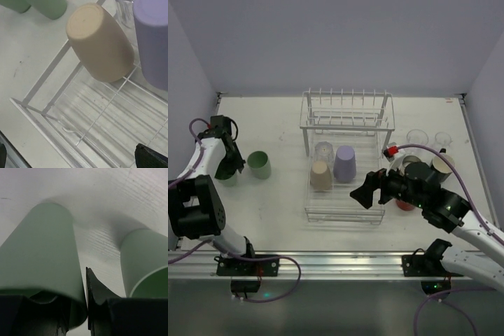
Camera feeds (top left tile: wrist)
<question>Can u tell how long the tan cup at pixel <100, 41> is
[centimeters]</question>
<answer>11.9cm.</answer>
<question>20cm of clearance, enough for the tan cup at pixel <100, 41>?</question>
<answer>Yes.</answer>
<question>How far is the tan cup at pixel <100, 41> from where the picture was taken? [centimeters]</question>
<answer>26.8cm.</answer>
